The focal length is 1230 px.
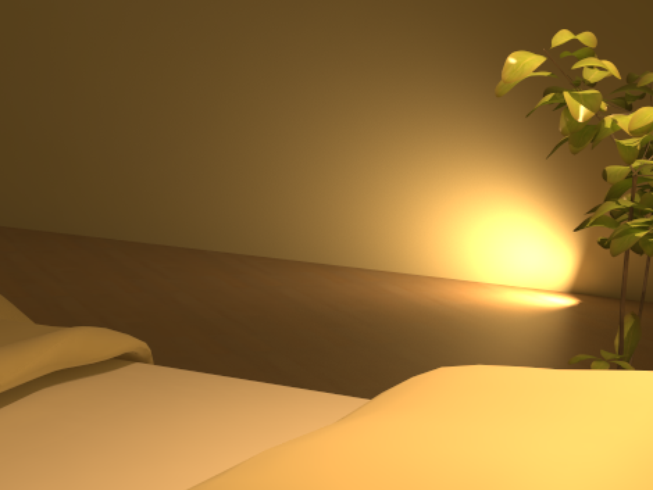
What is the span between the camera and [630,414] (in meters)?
1.16

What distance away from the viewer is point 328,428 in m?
1.17

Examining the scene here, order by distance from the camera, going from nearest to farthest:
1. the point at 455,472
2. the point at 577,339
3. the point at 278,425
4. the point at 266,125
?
the point at 455,472
the point at 278,425
the point at 577,339
the point at 266,125

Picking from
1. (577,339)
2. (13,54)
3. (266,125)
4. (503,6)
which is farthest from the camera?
(13,54)

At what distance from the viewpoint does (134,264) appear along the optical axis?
456 cm

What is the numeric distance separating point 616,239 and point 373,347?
195 cm

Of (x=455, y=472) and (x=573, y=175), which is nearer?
(x=455, y=472)

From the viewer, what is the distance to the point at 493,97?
14.7ft

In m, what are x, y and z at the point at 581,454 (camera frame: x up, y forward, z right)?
(-0.17, 1.03, 0.21)

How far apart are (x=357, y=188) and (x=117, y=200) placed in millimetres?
1028

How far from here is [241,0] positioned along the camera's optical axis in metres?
4.73

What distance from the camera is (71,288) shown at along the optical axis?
13.5 ft

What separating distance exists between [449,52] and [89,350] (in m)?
2.97

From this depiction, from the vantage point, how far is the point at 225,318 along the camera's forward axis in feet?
12.5

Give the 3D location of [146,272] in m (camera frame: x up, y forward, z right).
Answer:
(-0.10, 4.43, -0.65)

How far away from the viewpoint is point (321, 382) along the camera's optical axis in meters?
3.18

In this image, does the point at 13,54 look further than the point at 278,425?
Yes

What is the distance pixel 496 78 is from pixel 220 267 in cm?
119

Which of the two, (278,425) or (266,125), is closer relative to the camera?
(278,425)

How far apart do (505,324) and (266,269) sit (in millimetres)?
1029

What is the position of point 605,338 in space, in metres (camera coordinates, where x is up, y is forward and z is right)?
(-0.29, 3.85, 0.84)

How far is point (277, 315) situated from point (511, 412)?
2748 millimetres

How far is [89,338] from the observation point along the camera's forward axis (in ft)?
5.78
